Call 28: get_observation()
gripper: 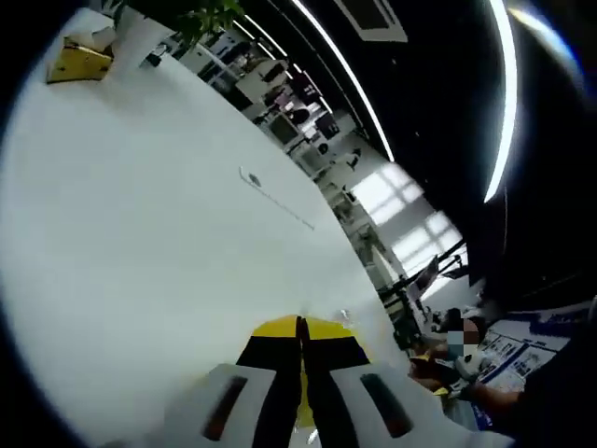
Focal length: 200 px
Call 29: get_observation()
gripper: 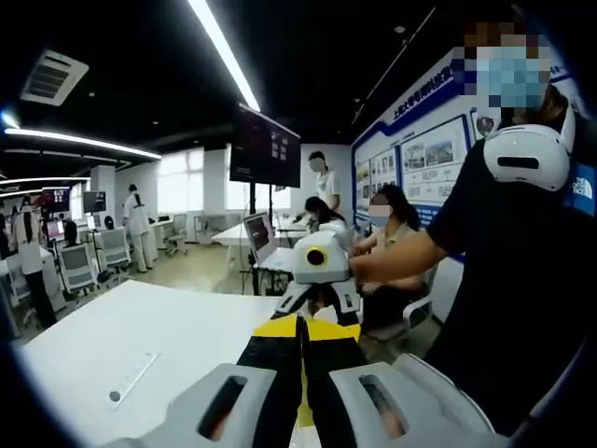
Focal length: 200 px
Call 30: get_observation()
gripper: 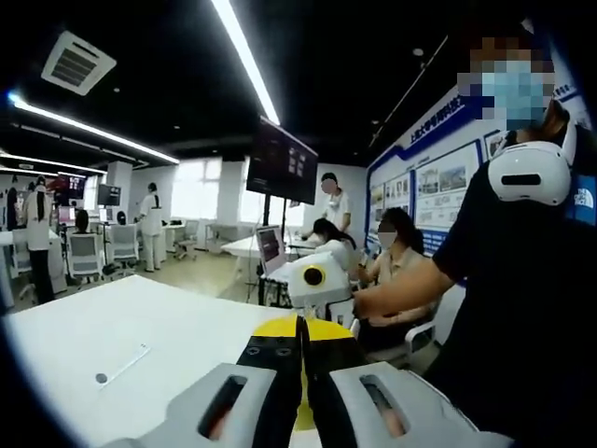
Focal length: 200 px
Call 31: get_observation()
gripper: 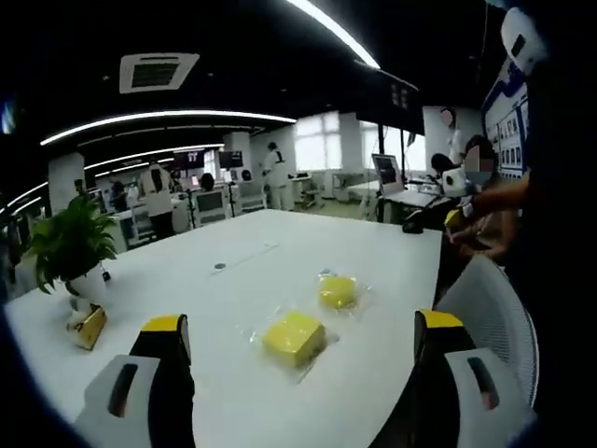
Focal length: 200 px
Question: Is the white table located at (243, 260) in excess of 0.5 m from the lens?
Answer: yes

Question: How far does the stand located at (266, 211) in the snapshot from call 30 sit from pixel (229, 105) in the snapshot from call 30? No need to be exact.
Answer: 2.65 m

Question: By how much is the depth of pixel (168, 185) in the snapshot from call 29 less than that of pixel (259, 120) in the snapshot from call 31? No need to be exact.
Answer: 1.15 m

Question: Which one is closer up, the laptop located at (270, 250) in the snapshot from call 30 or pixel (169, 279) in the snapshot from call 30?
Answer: the laptop located at (270, 250) in the snapshot from call 30

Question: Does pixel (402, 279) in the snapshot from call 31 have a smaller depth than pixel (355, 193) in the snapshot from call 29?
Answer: yes

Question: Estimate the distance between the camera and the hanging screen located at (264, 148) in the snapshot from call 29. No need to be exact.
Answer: 0.89 m

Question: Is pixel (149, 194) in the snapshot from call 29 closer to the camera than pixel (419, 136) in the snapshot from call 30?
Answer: no

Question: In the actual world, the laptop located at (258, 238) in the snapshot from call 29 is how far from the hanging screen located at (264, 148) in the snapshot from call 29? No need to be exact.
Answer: 0.45 m

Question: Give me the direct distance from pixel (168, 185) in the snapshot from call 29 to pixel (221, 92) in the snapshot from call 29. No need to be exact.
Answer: 3.21 m

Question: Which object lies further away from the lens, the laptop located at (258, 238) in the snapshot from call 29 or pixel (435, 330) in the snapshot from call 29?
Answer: pixel (435, 330) in the snapshot from call 29

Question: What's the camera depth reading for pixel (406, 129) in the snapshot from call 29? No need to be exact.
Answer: 1.99 m

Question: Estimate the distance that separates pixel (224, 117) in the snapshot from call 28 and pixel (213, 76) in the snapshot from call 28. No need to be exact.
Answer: 2.40 m

